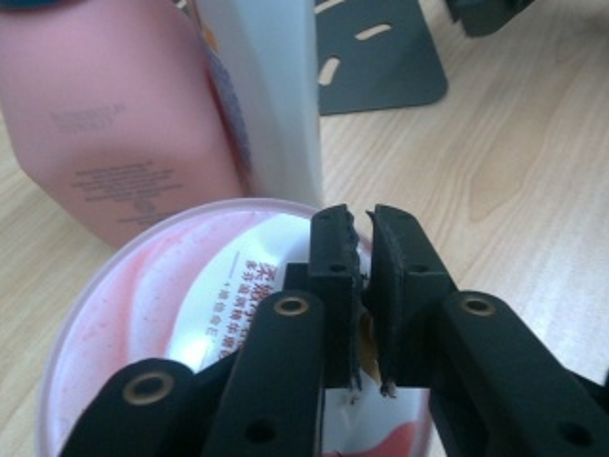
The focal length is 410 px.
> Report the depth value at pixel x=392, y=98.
232 mm
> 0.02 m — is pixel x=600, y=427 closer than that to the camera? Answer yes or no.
no
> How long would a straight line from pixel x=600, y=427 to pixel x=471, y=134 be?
196 mm
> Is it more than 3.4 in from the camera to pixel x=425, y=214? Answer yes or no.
yes
